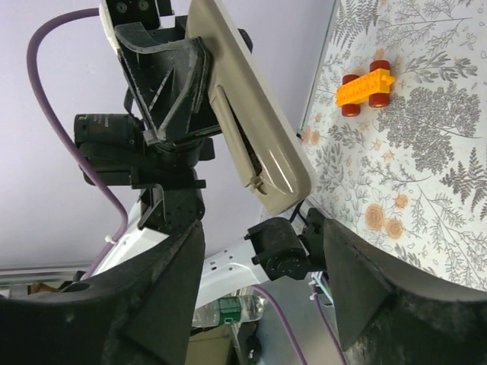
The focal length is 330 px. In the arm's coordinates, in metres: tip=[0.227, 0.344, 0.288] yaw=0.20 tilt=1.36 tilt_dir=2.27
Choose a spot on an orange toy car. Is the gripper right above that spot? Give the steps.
Orange toy car: pixel (368, 87)
Going straight down, the gripper lands: right of the picture
Gap right in the picture ≈ -0.203 m
Gap up in the picture ≈ 0.205 m
Picture right, in the arm's axes = (cos(yaw), sin(yaw)) = (cos(0.20), sin(0.20)) = (0.980, 0.199)
Picture up, in the arm's axes = (-sin(yaw), cos(yaw)) = (-0.199, 0.980)
Move = gap right * picture right + gap up * picture up = -0.203 * (0.980, 0.199) + 0.205 * (-0.199, 0.980) = (-0.240, 0.161) m
Target = tip + move = (0.227, 0.344) + (-0.240, 0.161) = (-0.013, 0.505) m
Distance to move = sqrt((-0.240)^2 + 0.161^2) = 0.289 m
Lined up (within 0.02 m)? 0.289 >= 0.02, so no
